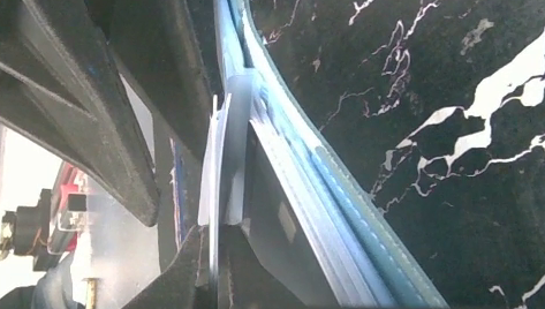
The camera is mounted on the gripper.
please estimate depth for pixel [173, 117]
Around 162mm.

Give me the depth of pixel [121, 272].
Around 545mm.

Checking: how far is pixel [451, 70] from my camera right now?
Around 176mm.

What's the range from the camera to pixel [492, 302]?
Around 153mm.

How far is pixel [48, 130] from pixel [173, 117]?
Around 42mm.

